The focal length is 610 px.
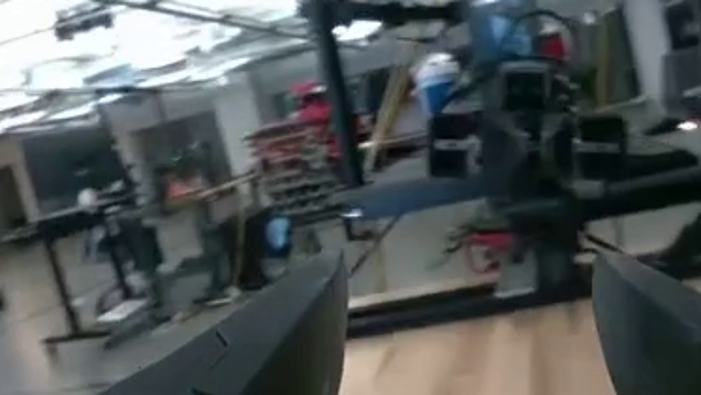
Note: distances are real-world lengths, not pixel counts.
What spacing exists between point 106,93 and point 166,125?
0.574 metres

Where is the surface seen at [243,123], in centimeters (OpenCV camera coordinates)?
(-80.1, -57.1, 474.3)

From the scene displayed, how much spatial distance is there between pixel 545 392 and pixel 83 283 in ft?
13.528

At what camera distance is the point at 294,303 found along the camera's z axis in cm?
8.5

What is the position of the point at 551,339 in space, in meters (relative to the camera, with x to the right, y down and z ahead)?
(0.202, 0.142, 0.596)

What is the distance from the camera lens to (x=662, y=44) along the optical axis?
3.961m

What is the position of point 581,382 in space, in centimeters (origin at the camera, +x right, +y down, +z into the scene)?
(20.1, 16.1, 51.6)

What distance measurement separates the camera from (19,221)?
467.4 cm

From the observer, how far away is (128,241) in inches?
159.74

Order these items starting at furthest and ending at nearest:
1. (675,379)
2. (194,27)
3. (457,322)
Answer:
1. (194,27)
2. (457,322)
3. (675,379)

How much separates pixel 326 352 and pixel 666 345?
4.7 cm

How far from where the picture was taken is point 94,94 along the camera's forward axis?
4.798 meters

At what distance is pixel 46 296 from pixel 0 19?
1.995 metres

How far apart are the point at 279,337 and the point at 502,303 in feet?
2.225

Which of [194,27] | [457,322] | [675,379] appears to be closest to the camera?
[675,379]

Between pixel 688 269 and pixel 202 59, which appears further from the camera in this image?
pixel 202 59

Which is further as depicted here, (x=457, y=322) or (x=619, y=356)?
(x=457, y=322)

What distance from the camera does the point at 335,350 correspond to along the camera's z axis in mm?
96

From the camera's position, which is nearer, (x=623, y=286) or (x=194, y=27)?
(x=623, y=286)

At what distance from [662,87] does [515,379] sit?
13.213ft

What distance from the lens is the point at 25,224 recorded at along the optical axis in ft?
15.242

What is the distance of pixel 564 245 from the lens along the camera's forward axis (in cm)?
72.5

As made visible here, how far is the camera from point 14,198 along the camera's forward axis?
184.26 inches
